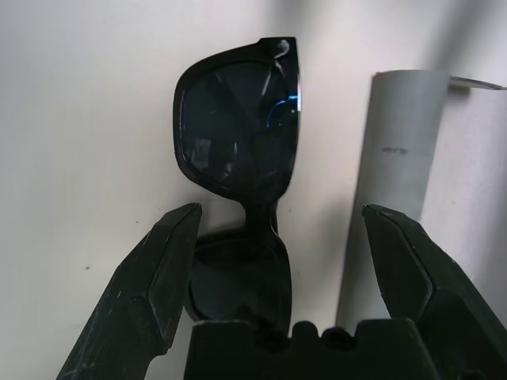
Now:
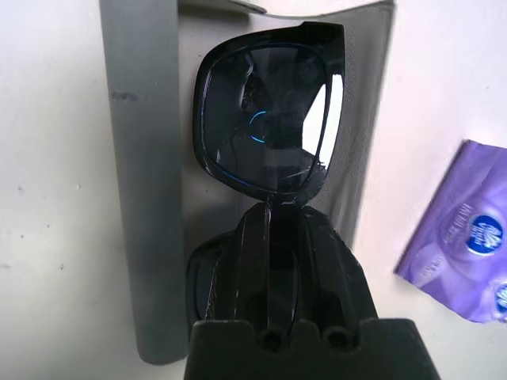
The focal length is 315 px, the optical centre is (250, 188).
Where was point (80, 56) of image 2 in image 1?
[354, 129]
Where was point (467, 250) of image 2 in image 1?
out of view
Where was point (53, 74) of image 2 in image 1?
[336, 141]
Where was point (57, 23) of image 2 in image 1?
[347, 108]
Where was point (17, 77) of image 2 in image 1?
[316, 142]
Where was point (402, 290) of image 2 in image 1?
out of view
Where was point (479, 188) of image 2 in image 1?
out of view
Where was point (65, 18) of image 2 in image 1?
[352, 105]
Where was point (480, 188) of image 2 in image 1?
out of view
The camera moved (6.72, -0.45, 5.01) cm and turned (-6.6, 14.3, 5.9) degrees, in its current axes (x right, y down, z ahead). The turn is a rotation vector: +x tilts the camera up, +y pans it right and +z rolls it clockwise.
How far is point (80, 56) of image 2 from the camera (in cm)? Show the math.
Match in image 1: (354, 129)
Lens distortion: small
Corrected for the turn = (354, 129) rotated by (6.6, -14.3, -5.9) degrees = (265, 88)
Shift in x = 265 − 80 = 185 px
Pixels from centre = 265 − 250 = 15 px
Depth = (focal length × move right − pixels from centre × move ahead) ÷ shift = (315 × 6.72 − 15 × 5.01) ÷ 185 = (2116.8 − 75.15) ÷ 185 = 2041.65 ÷ 185 = 11.0 cm
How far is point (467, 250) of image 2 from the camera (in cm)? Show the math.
Match in image 1: out of view, so can't triangulate
Depth by eye ≈ 21.5 cm
